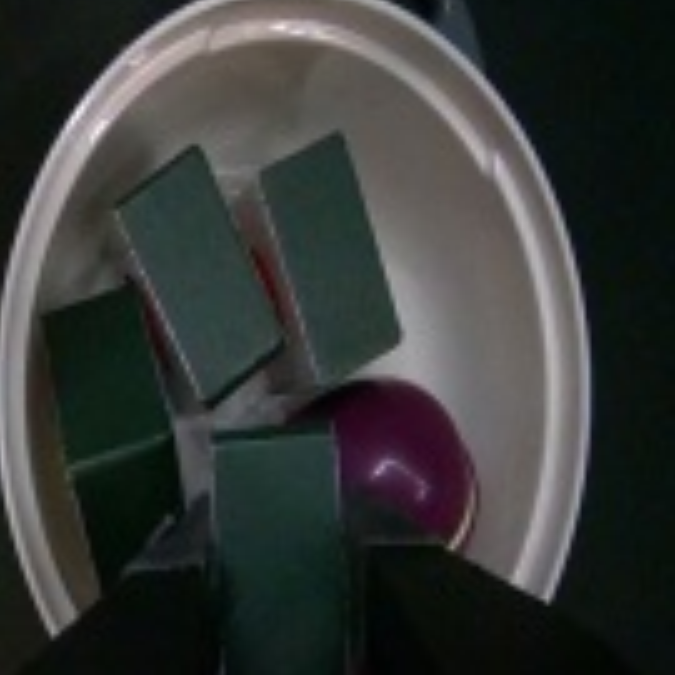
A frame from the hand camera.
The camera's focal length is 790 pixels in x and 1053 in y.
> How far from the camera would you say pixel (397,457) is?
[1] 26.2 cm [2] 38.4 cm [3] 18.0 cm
3
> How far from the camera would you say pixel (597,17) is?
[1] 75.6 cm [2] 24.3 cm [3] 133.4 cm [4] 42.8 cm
2
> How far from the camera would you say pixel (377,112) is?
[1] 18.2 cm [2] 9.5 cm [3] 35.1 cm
1
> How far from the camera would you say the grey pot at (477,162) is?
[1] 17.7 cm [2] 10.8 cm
1
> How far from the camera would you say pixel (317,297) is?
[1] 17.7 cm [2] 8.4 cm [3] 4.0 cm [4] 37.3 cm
1
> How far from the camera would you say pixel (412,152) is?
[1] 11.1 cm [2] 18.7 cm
2
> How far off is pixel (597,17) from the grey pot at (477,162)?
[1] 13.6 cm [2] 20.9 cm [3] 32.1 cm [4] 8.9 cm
4
